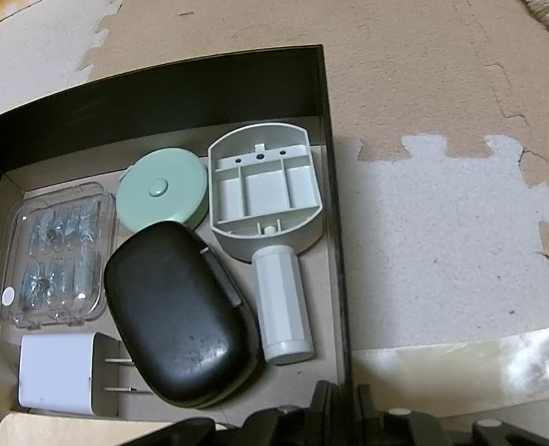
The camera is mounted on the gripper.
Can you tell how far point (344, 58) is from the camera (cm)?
25.0 centimeters

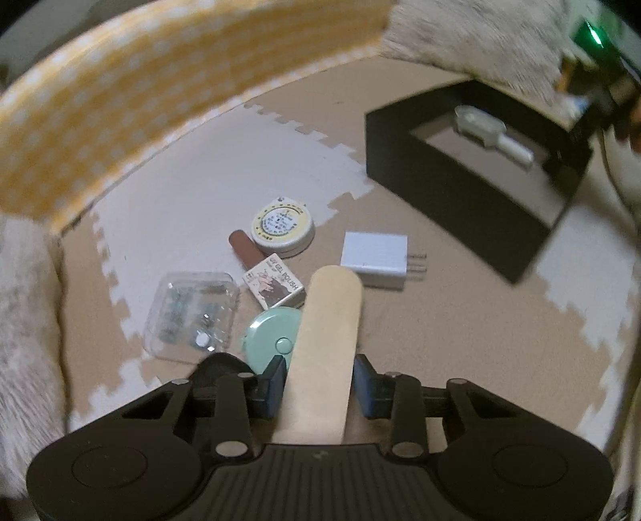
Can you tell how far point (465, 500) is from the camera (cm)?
4.1 centimeters

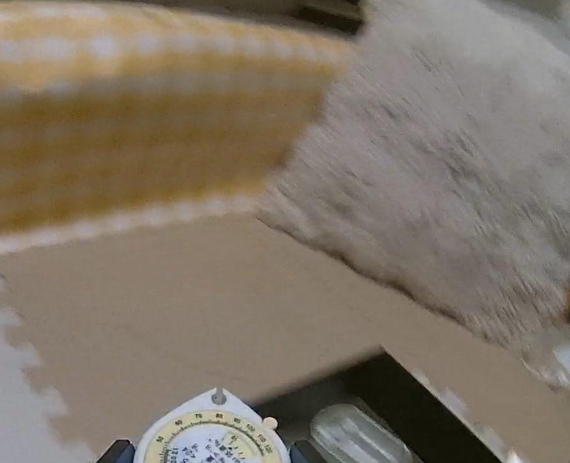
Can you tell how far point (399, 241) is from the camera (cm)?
49.4 centimeters

